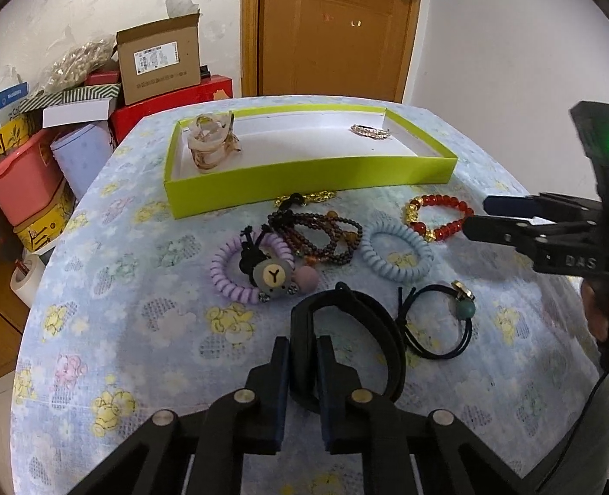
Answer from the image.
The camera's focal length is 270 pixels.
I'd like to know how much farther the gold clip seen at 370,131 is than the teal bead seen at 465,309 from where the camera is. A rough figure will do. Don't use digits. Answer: eighteen centimetres
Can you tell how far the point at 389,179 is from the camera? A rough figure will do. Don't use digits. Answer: twenty-three centimetres
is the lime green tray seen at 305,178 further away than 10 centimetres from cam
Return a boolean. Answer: true
